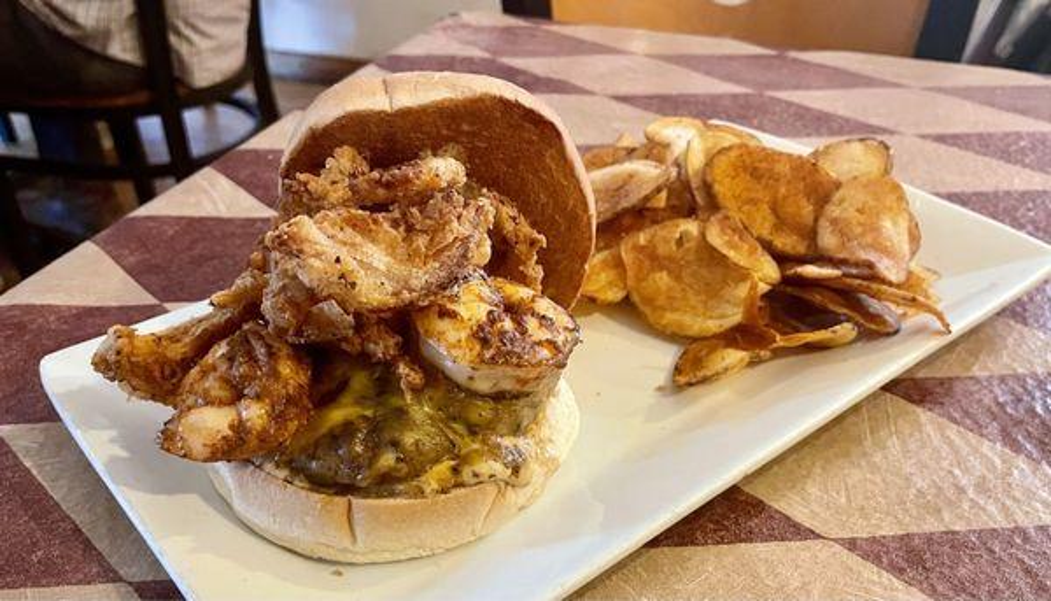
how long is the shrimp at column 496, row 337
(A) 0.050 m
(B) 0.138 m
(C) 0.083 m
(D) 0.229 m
A
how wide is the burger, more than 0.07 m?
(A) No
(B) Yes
B
